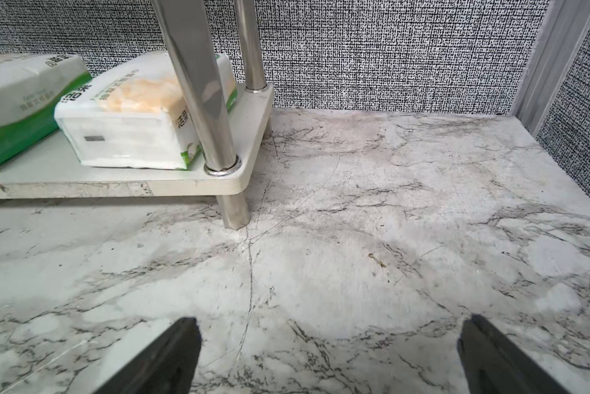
Would you say the metal leg @ (x=234, y=209) is left or right of the gripper?

left

How far forward, along the gripper's axis, is the metal leg @ (x=234, y=209) from the tips of the jaws? Report lengths in cm.

roughly 15.3 cm

